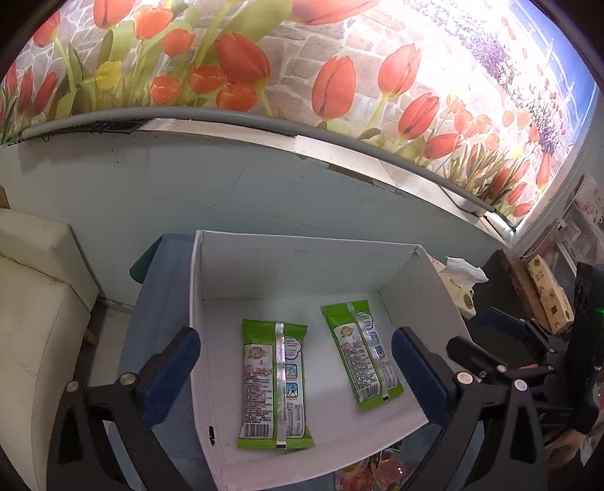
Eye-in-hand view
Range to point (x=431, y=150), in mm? approximately 331 mm
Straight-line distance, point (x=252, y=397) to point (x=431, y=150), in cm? approximately 46.0 cm
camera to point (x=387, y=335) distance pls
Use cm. approximately 32.5 cm
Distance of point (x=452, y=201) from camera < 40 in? yes
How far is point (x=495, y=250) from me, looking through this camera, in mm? approximately 530 mm
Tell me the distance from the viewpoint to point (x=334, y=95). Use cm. approximately 25.6 cm
